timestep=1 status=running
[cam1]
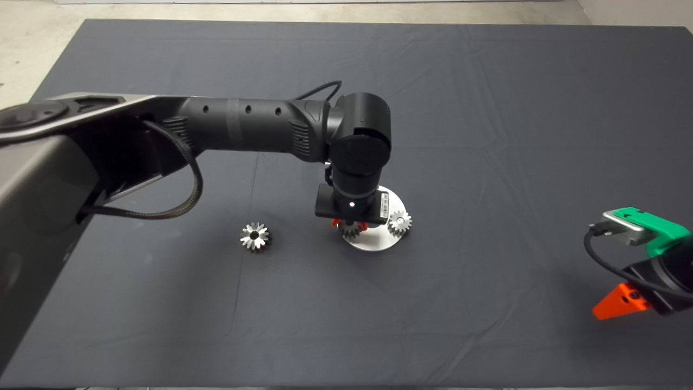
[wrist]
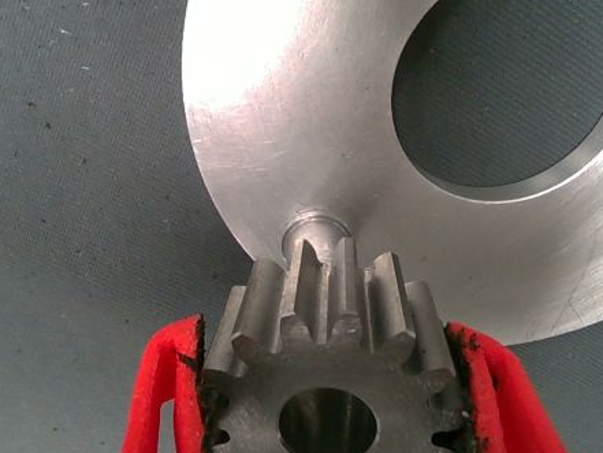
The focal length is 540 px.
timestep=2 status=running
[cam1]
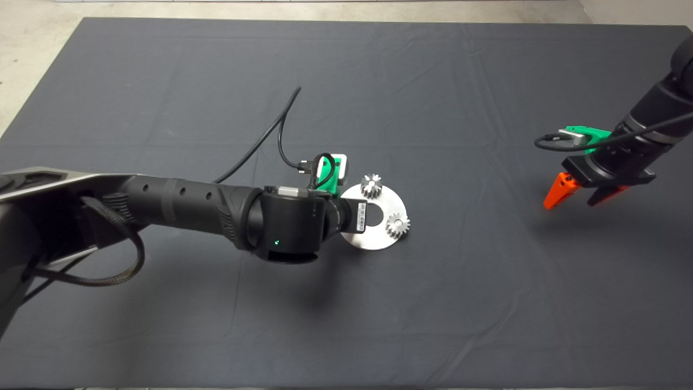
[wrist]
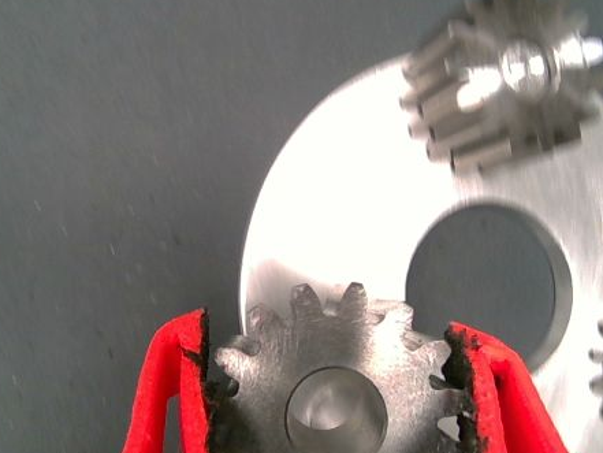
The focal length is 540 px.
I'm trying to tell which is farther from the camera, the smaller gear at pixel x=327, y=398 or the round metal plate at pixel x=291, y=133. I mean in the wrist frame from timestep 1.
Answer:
round metal plate
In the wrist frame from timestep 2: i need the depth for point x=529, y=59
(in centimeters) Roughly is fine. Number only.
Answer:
13
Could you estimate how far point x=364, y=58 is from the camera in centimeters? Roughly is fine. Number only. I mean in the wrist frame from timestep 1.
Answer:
11
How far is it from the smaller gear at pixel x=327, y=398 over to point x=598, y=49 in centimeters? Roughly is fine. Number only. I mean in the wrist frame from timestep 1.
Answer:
9
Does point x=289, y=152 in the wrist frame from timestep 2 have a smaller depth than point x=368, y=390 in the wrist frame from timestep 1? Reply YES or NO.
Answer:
NO.
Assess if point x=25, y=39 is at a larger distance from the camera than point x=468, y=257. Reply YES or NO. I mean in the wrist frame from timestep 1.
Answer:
NO.
